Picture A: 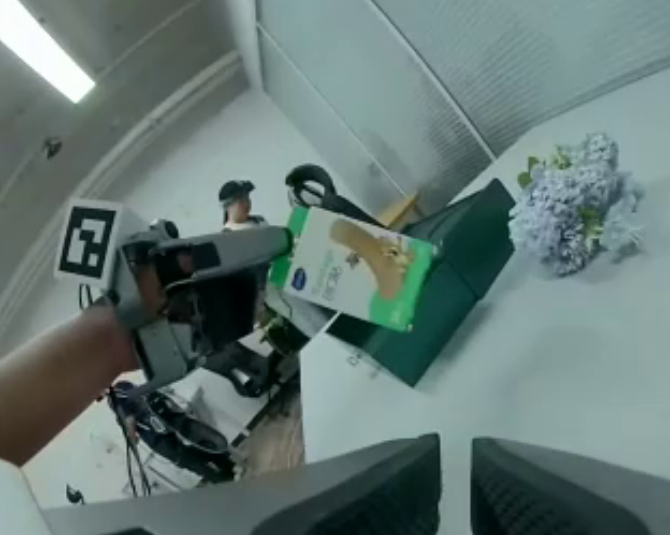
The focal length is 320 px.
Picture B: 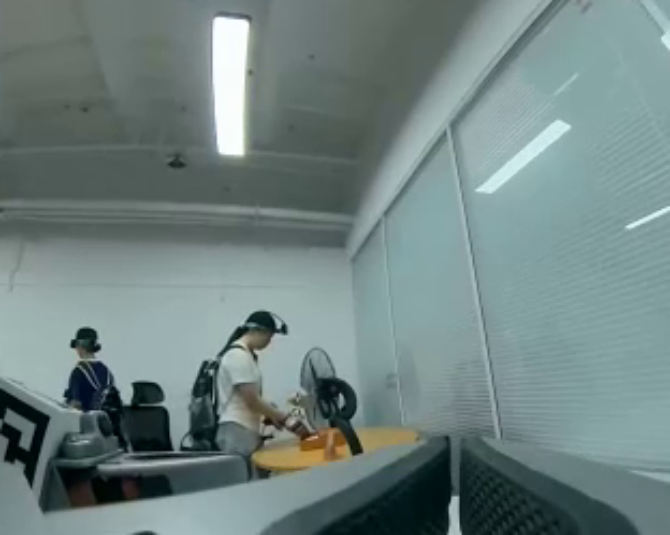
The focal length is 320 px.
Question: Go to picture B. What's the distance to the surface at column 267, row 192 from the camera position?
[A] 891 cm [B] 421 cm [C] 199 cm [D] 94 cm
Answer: [B]

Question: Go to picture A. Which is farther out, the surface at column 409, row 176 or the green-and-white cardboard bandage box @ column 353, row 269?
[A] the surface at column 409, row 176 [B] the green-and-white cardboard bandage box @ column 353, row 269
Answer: [A]

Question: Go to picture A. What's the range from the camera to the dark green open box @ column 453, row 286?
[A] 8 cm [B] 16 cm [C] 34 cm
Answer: [C]

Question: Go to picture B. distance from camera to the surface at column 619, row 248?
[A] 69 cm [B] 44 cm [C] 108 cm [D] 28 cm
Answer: [A]

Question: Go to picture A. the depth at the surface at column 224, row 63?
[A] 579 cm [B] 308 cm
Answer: [B]

